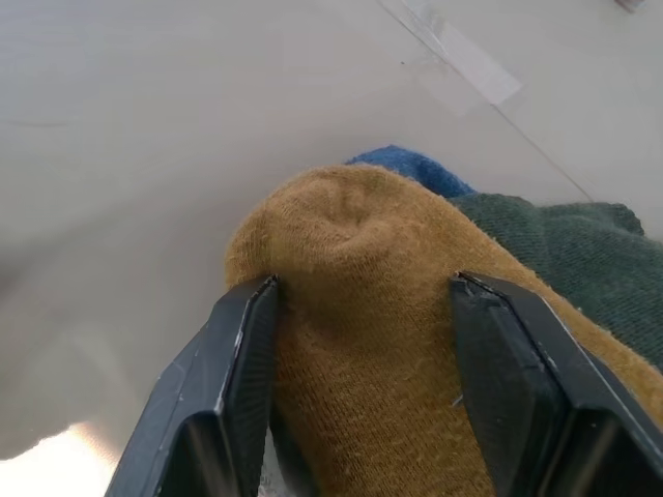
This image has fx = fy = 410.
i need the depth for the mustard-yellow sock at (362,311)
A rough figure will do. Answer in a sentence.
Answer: The range from the camera to the mustard-yellow sock at (362,311) is 94 millimetres.
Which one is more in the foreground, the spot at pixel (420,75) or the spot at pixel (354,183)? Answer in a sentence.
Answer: Comparing how far the spot at pixel (420,75) and the spot at pixel (354,183) are from the camera, the nearer is the spot at pixel (354,183).
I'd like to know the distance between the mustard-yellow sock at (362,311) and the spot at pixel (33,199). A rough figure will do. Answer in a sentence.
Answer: From the mustard-yellow sock at (362,311) to the spot at pixel (33,199) it is 97 millimetres.
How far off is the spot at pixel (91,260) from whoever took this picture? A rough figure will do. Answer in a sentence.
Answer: The image puts the spot at pixel (91,260) at a depth of 110 millimetres.
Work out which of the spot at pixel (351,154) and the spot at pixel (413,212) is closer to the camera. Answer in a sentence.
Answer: Depth-wise, of the spot at pixel (351,154) and the spot at pixel (413,212), the nearer is the spot at pixel (413,212).
